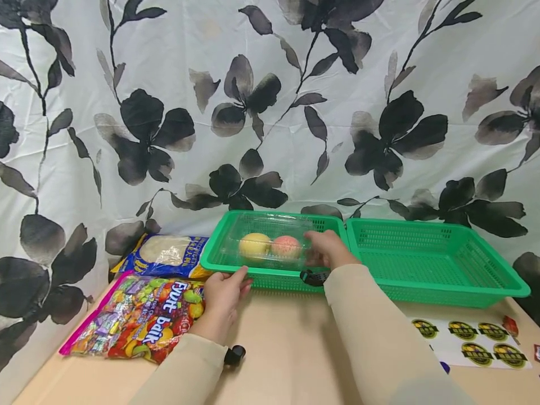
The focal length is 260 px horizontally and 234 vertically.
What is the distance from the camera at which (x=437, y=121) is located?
23.27 inches

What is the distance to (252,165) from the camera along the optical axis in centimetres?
70.4

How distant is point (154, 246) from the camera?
0.735 metres

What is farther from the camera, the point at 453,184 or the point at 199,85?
the point at 453,184

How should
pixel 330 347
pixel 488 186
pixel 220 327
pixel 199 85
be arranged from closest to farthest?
pixel 220 327
pixel 330 347
pixel 199 85
pixel 488 186

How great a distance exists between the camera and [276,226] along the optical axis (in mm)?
794

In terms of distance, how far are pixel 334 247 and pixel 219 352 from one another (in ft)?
0.941

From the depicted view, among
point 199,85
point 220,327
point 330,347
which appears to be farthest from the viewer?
point 199,85

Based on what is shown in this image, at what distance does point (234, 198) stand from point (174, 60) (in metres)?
0.395

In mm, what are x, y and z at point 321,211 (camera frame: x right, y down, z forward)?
(152, 30, 773)

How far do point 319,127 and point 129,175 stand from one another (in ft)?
1.537

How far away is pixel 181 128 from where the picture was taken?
2.087ft

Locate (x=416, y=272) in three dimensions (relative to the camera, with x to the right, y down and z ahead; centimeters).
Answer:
(40.1, 21.3, 71.4)

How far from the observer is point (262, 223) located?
801 mm

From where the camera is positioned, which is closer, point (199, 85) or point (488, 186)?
point (199, 85)

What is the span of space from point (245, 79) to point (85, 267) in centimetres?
54.4

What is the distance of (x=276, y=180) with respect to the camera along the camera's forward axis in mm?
723

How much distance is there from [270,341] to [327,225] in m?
0.378

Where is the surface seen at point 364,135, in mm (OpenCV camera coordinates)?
(224, -176, 621)

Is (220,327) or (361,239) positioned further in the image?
(361,239)

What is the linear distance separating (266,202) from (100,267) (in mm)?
450

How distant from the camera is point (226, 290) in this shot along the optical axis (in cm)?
50.4

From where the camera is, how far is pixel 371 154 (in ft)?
2.152
